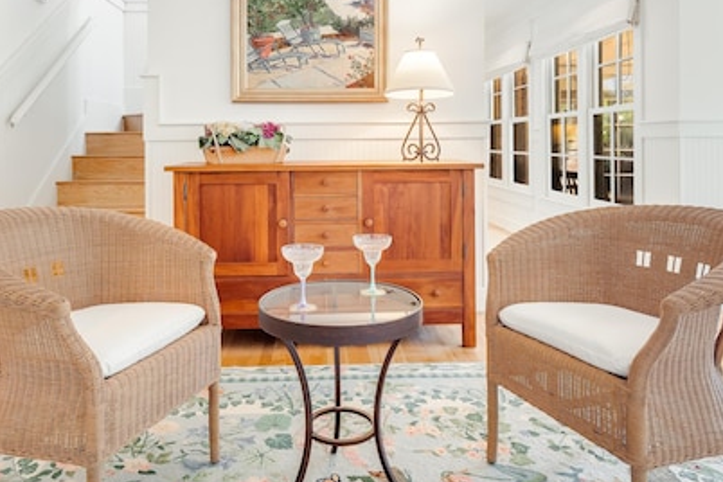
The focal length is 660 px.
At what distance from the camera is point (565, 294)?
2118 mm

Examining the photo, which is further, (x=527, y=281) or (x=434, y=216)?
(x=434, y=216)

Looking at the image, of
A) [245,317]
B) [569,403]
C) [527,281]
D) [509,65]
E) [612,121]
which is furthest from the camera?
[509,65]

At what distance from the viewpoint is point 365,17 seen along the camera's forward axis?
3.89 metres

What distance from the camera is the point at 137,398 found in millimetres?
1593

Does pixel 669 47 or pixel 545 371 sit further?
pixel 669 47

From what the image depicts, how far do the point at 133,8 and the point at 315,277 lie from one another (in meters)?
3.94

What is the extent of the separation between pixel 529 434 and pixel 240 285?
1.64 metres

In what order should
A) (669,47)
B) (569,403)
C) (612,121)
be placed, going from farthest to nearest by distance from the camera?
(612,121) > (669,47) > (569,403)

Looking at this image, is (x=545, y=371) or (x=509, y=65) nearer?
(x=545, y=371)

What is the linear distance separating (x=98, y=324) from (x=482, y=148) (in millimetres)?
2775

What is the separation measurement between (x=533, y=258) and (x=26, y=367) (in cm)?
144

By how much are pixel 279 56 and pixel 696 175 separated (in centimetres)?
264

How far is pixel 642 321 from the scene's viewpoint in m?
1.81

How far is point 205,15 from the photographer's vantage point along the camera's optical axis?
12.7 feet

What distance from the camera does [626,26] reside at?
15.8ft

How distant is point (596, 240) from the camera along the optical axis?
212 centimetres

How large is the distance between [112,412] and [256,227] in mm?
1854

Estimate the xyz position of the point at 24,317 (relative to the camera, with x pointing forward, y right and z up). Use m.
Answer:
(1.46, -0.75, -0.17)

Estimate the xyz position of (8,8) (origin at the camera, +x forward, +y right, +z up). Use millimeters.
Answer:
(3959, -2165, 1426)

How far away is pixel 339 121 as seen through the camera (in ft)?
13.0

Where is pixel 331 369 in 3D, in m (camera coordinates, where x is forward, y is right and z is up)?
(2.93, -0.13, -0.57)

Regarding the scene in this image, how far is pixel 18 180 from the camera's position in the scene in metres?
4.14
